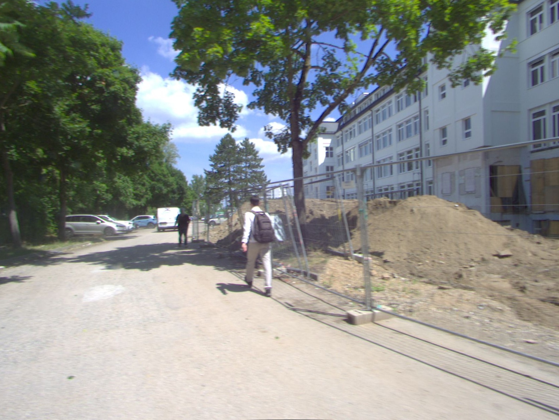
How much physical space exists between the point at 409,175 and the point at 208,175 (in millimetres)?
44426

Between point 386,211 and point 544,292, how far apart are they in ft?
23.9

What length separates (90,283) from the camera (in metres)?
7.35

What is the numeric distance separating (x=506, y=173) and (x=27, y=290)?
31668 mm

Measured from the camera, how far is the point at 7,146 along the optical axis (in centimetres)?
1324

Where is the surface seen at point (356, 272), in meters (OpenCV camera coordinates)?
(1.71, 1.32, 7.49)

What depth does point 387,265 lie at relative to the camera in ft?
29.1

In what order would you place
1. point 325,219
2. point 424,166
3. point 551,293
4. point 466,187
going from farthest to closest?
point 424,166 > point 466,187 > point 325,219 > point 551,293

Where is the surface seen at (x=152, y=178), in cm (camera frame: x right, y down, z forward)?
(-1967, -466, 5391)

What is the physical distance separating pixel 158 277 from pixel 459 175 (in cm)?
2959

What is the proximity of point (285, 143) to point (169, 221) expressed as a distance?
1816 cm

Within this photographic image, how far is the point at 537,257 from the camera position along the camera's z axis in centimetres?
931

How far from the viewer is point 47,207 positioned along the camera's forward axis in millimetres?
24278

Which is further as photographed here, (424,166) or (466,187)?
(424,166)

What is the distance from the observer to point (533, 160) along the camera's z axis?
87.6 feet

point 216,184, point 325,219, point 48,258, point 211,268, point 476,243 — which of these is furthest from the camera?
point 216,184

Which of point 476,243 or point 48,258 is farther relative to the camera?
point 48,258

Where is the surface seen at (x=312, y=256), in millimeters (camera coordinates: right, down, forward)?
(816, 1089, 8352)

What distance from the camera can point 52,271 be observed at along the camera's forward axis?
29.1 ft

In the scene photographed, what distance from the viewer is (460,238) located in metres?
9.66

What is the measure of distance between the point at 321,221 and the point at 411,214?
3.71 m

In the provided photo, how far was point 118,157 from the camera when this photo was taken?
1872 centimetres

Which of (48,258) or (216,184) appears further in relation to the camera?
(216,184)
